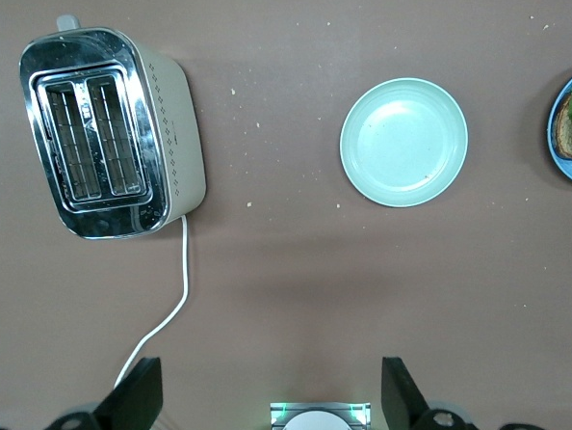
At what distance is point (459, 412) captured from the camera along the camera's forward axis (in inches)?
27.33

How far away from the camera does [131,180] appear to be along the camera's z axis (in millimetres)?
469

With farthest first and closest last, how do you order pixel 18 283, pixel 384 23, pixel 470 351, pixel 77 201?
pixel 18 283, pixel 470 351, pixel 384 23, pixel 77 201

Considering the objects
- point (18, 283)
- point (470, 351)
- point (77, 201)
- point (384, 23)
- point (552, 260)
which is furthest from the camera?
point (18, 283)

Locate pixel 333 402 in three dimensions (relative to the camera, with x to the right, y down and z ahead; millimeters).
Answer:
(93, 365, 713)

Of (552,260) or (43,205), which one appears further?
(43,205)

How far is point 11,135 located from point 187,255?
364 mm

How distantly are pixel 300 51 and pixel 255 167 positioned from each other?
7.68 inches

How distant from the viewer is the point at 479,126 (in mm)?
587

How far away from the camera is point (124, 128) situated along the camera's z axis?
47.8 cm

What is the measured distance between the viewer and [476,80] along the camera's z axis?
574 mm

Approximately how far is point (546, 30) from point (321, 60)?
13.37 inches

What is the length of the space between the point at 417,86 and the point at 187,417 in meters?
0.751

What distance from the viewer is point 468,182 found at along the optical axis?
60.6 cm

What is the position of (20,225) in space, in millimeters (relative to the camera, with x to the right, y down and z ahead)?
(-483, 19, 688)

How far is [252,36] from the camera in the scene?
58.8 centimetres

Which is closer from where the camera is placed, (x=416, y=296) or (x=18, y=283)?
(x=416, y=296)

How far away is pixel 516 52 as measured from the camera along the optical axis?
56.1 cm

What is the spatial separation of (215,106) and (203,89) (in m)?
0.032

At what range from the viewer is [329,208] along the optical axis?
634 mm

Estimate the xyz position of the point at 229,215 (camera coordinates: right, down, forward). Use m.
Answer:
(-0.097, 0.001, 0.650)

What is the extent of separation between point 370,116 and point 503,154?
0.740ft

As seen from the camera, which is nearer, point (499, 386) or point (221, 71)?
point (221, 71)
